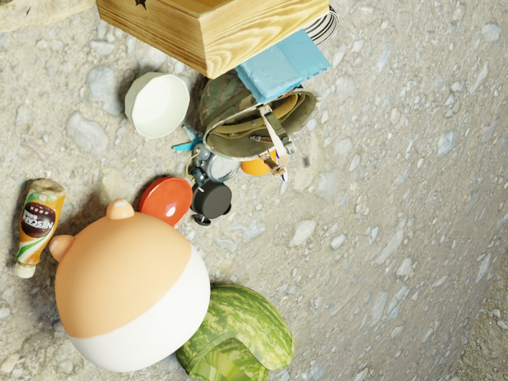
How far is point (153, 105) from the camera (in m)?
1.03
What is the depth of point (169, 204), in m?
1.18
